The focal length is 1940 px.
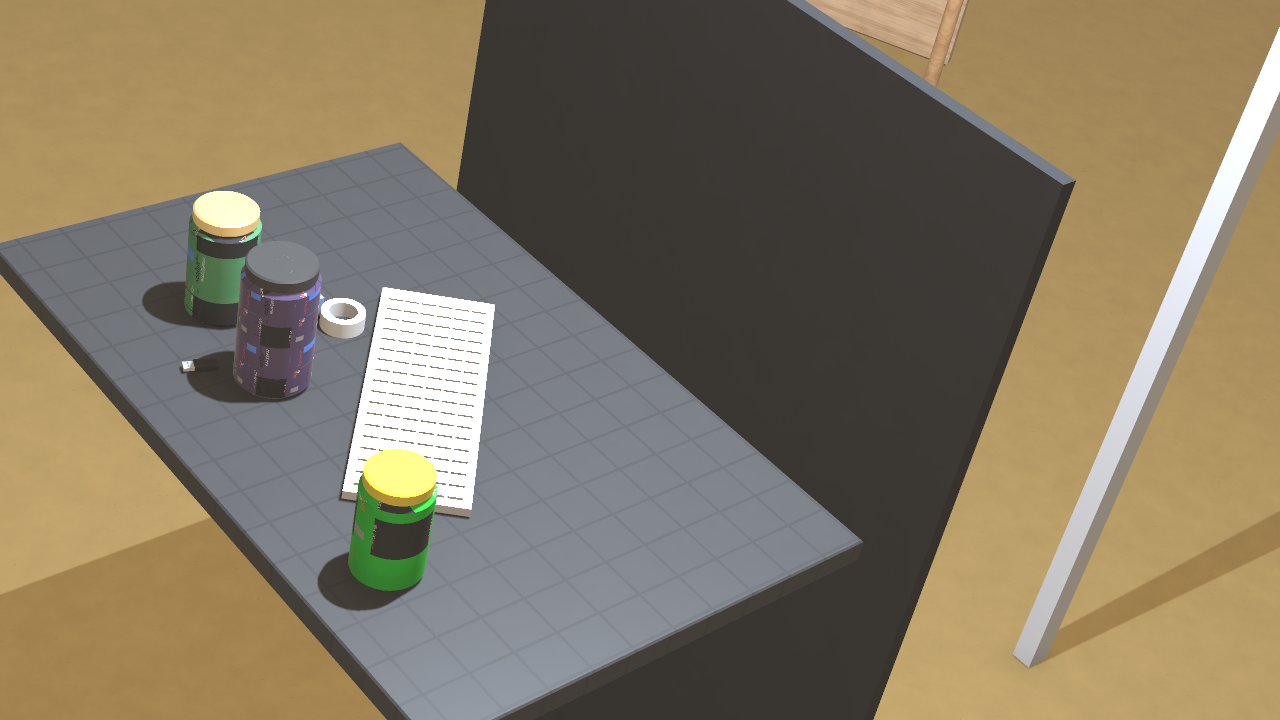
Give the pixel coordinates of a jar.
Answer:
[393,520]

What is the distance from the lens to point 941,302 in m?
2.029

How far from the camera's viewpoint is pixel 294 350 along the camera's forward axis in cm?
201.8

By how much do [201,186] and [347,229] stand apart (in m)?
1.668

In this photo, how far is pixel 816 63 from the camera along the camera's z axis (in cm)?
207.0

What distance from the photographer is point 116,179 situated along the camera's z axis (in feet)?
12.680

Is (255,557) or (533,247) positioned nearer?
(255,557)

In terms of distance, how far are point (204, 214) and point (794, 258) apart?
0.647 m

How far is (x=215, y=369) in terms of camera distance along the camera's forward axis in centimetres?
206.9

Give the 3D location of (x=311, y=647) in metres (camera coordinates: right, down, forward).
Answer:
(-0.501, 0.439, 2.967)

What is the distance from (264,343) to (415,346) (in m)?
0.198

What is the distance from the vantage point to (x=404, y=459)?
1825 millimetres

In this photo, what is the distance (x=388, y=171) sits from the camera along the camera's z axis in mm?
2449

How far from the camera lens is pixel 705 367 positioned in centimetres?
235.3

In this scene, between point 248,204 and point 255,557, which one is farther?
point 248,204

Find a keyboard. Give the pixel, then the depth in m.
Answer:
(425,390), 2.091 m

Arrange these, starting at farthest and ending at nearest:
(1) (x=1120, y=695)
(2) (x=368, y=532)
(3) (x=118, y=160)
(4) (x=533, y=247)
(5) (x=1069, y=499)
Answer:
(3) (x=118, y=160) > (5) (x=1069, y=499) > (1) (x=1120, y=695) > (4) (x=533, y=247) > (2) (x=368, y=532)

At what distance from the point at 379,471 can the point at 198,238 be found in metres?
0.418

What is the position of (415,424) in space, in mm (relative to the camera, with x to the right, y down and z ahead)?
(-235, 68, 2038)
